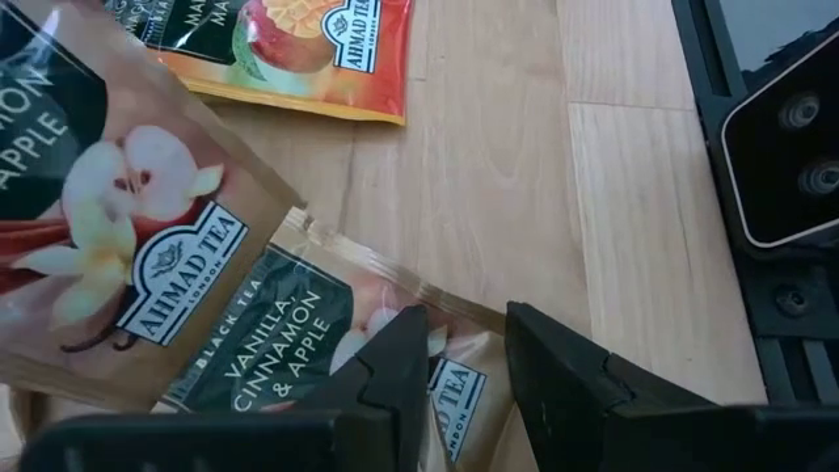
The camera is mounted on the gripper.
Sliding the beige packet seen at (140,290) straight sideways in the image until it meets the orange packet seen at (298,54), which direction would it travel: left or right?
Right
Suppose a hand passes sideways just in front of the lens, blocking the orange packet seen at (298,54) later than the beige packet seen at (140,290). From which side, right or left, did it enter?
Left
